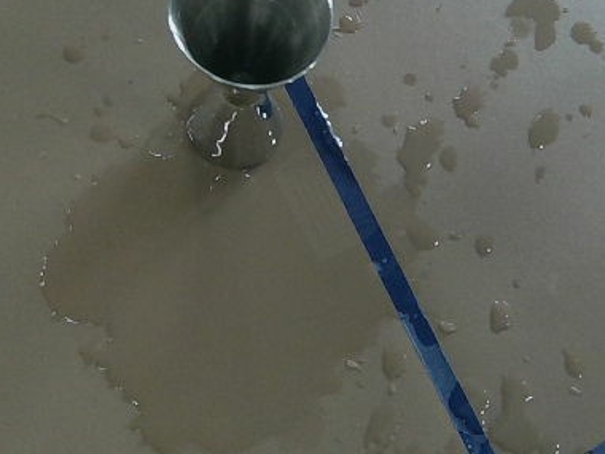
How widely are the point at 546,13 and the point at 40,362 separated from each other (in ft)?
0.92

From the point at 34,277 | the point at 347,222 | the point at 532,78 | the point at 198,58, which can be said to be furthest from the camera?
the point at 532,78

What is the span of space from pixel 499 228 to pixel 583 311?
55mm

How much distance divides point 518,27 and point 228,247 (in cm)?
17.7

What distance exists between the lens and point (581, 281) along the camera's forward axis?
0.34m

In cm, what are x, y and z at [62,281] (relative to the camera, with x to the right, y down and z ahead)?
(-9.6, 2.2, 30.8)

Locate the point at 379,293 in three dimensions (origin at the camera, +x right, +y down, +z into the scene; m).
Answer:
(0.034, 0.029, 0.325)

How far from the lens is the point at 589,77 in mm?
355

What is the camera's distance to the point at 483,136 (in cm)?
34.2

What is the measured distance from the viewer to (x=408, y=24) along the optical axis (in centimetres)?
34.6

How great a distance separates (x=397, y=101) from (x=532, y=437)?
16.2 cm

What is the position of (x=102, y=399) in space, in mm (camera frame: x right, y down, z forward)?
(-79, 68, 304)

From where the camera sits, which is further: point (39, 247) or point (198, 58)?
point (39, 247)

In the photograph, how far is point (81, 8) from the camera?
32.6 cm

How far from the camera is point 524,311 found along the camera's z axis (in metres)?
0.33

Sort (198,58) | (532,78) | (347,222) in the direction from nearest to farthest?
1. (198,58)
2. (347,222)
3. (532,78)

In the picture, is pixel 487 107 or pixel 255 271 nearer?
pixel 255 271

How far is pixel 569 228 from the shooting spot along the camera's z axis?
1.119ft

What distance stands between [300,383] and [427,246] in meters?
0.08

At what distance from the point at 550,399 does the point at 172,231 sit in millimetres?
181

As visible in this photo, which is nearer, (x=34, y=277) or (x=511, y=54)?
(x=34, y=277)

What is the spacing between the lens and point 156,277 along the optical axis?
0.31 meters

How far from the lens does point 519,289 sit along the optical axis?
33.3cm
